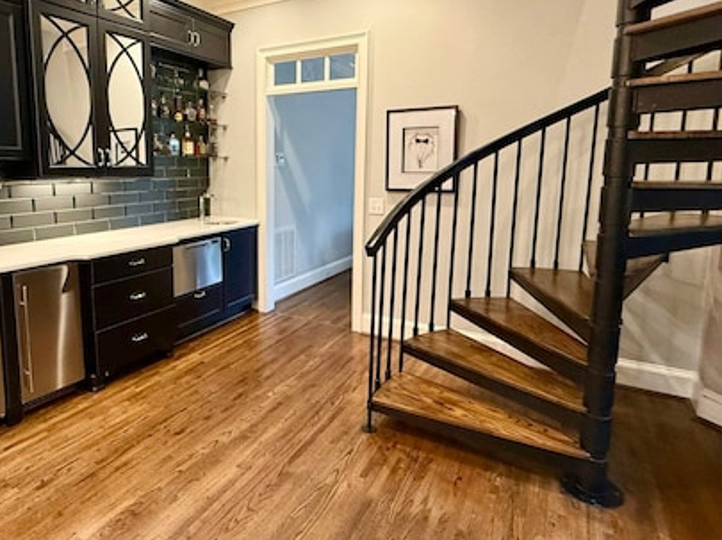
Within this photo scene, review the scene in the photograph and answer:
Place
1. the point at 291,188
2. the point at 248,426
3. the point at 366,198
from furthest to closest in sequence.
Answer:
the point at 291,188 > the point at 366,198 > the point at 248,426

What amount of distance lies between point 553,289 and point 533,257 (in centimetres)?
64

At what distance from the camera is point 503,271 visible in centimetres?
362

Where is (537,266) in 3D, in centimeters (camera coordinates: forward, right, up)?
(350, 118, 6)

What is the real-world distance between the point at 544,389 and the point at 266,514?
1.40m

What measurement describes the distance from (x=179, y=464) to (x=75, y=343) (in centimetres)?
104

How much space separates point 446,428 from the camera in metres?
2.53

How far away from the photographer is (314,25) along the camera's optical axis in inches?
145

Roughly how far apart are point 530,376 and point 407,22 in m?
2.57

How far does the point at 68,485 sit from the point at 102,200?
7.03 feet

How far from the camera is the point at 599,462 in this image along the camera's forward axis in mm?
2265

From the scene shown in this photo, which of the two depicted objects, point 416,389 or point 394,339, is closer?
point 416,389

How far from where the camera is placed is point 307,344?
12.5 ft

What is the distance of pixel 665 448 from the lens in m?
2.77

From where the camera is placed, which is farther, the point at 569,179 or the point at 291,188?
the point at 291,188

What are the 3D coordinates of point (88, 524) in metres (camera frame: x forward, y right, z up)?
(1.86, -1.10, -1.01)

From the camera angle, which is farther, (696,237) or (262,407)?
(262,407)

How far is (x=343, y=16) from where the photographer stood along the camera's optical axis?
359cm

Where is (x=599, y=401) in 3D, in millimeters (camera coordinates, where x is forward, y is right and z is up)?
(2226, 971, -530)

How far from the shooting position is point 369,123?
3691 mm

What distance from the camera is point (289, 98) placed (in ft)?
14.9

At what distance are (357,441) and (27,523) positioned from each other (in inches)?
59.8

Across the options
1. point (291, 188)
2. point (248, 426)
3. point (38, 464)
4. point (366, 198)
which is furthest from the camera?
point (291, 188)
